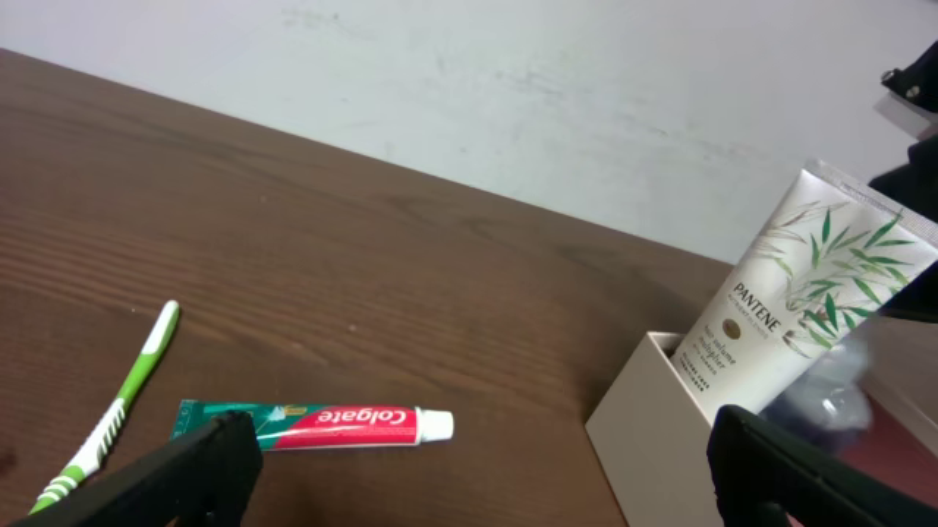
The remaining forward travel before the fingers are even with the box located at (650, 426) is 0.136 m.
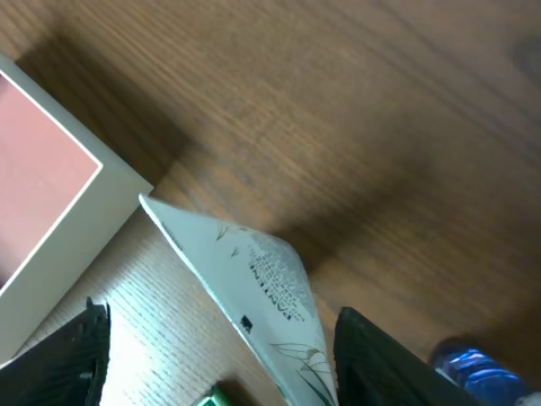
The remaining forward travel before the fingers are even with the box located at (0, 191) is 0.226 m.
